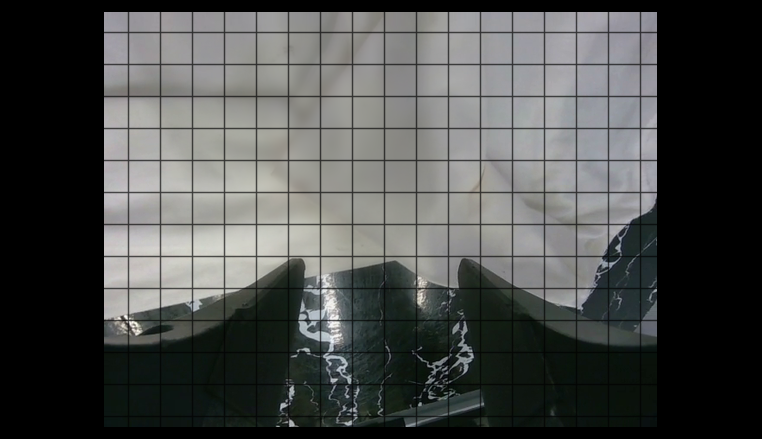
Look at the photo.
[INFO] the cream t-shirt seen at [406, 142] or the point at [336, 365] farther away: The point at [336, 365]
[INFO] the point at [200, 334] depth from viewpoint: 7.1 cm
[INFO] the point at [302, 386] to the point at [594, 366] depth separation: 25.7 cm
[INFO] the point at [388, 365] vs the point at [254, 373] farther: The point at [388, 365]
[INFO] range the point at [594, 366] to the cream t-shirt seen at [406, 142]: 14.9 cm
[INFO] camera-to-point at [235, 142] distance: 16.8 cm
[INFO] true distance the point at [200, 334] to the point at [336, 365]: 25.7 cm
